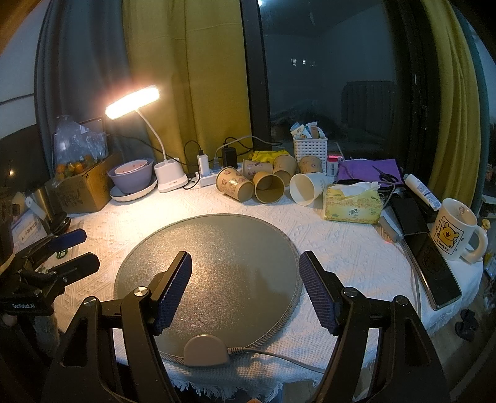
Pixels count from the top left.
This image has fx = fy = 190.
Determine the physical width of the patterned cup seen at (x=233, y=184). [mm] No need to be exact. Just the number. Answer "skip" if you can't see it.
62

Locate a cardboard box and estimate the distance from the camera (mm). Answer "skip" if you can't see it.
(x=83, y=189), 420 mm

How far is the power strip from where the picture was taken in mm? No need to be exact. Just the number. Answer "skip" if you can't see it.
567

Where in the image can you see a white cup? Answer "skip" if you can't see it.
(x=307, y=188)

